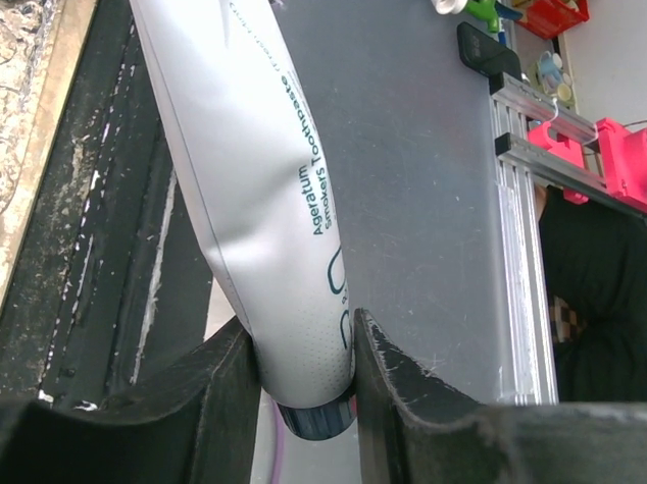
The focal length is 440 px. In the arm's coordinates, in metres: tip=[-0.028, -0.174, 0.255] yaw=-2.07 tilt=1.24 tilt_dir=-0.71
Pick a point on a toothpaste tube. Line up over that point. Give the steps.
Toothpaste tube: at (240, 148)
Where the gripper would land: (159, 360)
Offset right in the picture ≈ -0.047 m (as if seen from straight overhead; perspective puts the point's pixel right of the landing spot)
Offset up in the picture ≈ 0.021 m
Picture right, in the arm's axes = (cos(yaw), sin(yaw)) = (cos(-2.07), sin(-2.07)) = (-0.479, -0.878)
Picture up, in the arm's axes = (-sin(yaw), cos(yaw)) = (0.878, -0.479)
Move = offset right · picture right + offset up · picture up = -0.047 · (-0.479, -0.878) + 0.021 · (0.878, -0.479) = (0.041, 0.031) m
New position = tip + move = (-0.028, -0.174) + (0.041, 0.031) = (0.013, -0.143) m
Length of the move = √(0.041² + 0.031²) = 0.051 m
Lined up before the move (within 0.02 m)? 0.051 ≥ 0.02, so no
